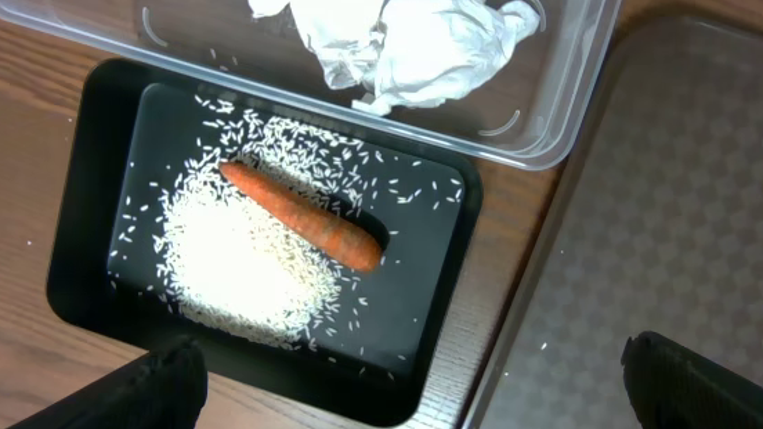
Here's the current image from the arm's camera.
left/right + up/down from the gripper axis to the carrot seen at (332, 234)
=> left: 5.2 cm, down: 8.1 cm
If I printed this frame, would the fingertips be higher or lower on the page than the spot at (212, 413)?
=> higher
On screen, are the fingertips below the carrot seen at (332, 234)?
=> yes
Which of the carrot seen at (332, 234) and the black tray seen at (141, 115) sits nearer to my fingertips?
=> the carrot
